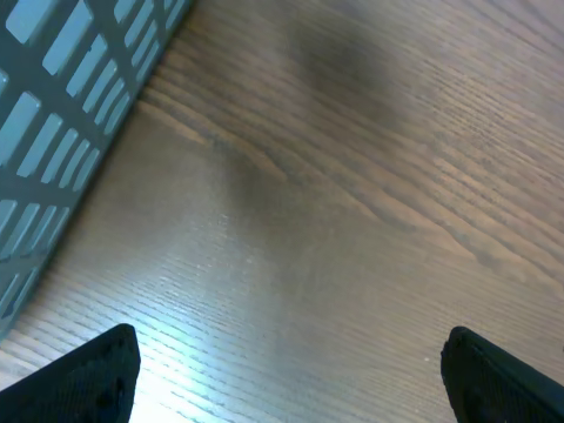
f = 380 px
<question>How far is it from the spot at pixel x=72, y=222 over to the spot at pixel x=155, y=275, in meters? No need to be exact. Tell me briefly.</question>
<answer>0.07 m or so.</answer>
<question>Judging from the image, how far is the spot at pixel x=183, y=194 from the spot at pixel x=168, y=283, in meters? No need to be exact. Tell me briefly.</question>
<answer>Roughly 0.06 m.</answer>
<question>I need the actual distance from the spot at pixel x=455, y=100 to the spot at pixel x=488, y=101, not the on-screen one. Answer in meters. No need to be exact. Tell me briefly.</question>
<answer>Around 0.03 m, point to point.</answer>
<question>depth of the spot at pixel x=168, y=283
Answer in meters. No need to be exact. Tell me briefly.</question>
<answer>0.26 m, roughly.</answer>
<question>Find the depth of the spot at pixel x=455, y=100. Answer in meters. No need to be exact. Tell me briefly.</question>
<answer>Depth: 0.31 m.</answer>
